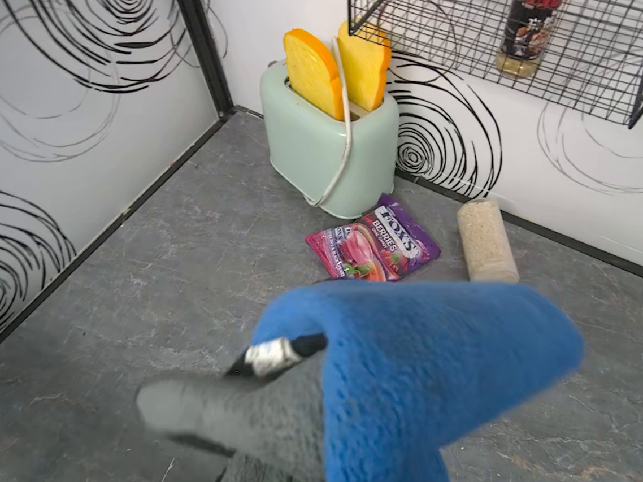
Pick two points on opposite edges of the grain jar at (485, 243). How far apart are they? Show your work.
Physical span ≈ 6.3 cm
Opposite edges: (463, 250), (507, 237)
Apparent span = √((507 − 463)² + (250 − 237)²) = 46 px
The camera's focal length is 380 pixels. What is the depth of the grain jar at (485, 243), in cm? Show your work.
Distance = focal length × physical span ÷ apparent span = 380 × 6.3 ÷ 46 = 52.0 cm
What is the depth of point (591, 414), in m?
0.477
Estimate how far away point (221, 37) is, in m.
0.715
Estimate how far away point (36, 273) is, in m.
0.630
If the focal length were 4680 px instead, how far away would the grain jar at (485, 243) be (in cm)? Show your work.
Distance = focal length × physical span ÷ apparent span = 4680 × 6.3 ÷ 46 = 641.0 cm
